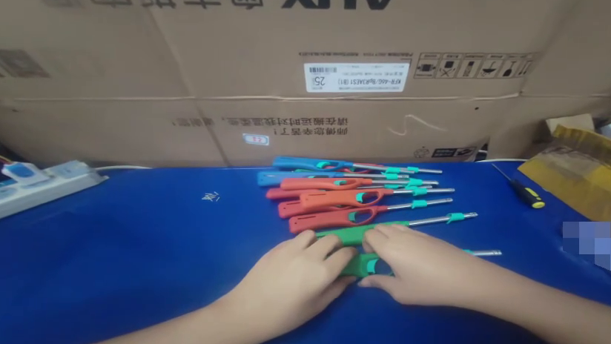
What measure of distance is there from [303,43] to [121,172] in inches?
17.88

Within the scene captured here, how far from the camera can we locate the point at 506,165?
0.449 m

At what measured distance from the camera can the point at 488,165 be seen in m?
0.447

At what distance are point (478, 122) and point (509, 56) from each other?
5.00 inches

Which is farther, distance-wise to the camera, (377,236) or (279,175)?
(279,175)

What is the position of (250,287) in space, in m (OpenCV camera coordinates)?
(-0.047, 0.133, 0.206)

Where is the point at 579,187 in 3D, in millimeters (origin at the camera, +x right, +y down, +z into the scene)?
(435, 31, 319)

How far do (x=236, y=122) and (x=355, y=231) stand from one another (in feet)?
0.990

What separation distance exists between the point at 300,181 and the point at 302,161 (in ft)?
0.261

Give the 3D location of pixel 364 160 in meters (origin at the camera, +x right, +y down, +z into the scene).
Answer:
(0.121, -0.032, 0.476)

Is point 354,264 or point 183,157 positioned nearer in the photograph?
point 354,264

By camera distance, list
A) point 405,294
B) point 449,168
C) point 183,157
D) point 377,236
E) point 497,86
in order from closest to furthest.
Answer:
point 405,294, point 377,236, point 497,86, point 449,168, point 183,157

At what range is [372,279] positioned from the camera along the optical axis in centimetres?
24.6

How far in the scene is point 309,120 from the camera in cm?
41.0

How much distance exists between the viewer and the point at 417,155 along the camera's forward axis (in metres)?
0.462

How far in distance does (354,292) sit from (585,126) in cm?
55.0

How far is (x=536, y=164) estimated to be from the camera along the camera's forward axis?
15.65 inches

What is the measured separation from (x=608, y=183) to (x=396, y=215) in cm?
31.5

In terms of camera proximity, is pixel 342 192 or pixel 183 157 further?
pixel 183 157

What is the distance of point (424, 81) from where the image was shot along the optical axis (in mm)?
339

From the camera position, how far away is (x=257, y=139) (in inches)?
17.78

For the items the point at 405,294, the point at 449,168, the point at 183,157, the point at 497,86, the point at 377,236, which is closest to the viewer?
the point at 405,294

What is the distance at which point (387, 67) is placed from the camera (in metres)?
0.330
